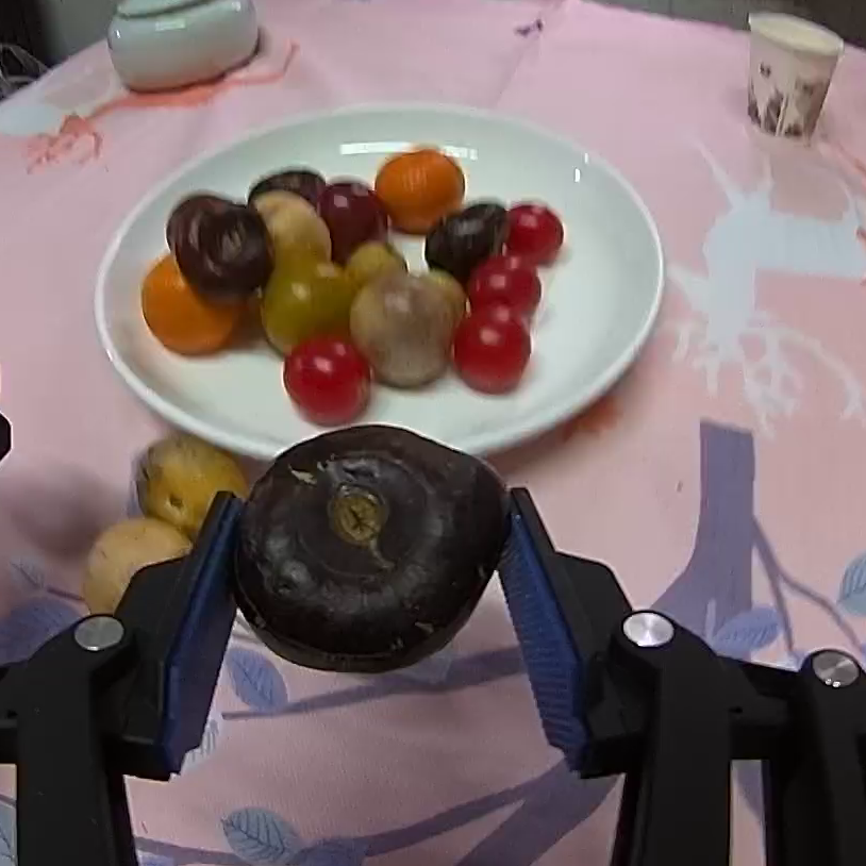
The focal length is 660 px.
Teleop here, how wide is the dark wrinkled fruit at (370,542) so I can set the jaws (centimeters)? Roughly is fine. 4 cm
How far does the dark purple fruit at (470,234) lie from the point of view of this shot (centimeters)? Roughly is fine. 27 cm
